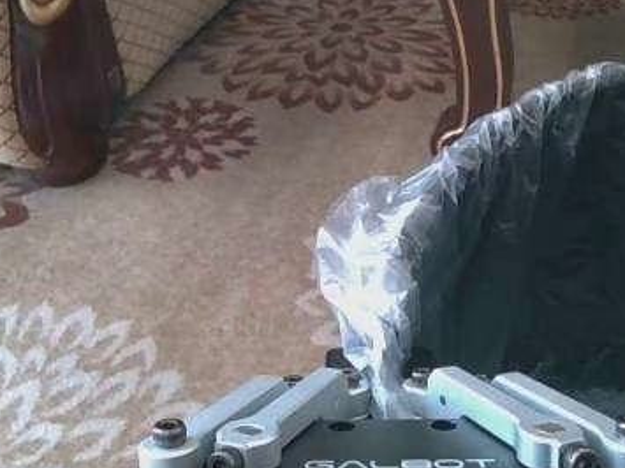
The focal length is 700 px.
1. Can you tell how far the surface at 90,424 is from the camera? Roughly is fine. Say it as you would aloud.
sixty-six centimetres
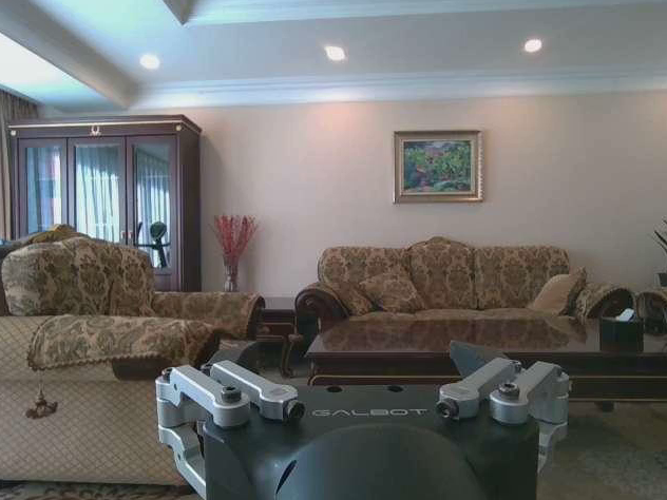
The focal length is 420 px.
2. Can you tell how far the surface at 618,425 is from the camera? Roughly is fine. Say it as you would aloud.
two hundred sixteen centimetres
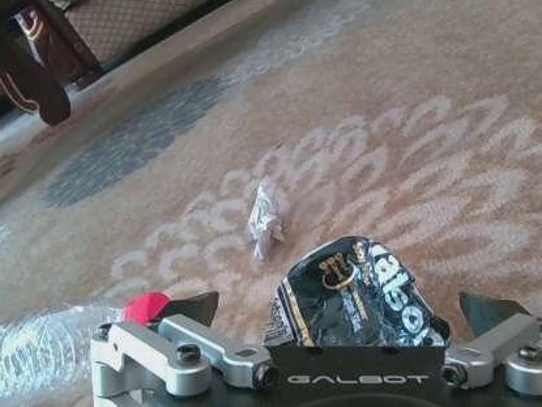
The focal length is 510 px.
3. Can you tell how far the surface at 294,204 is from the camera? Roughly is fine. Say it as you would aloud.
forty-two centimetres
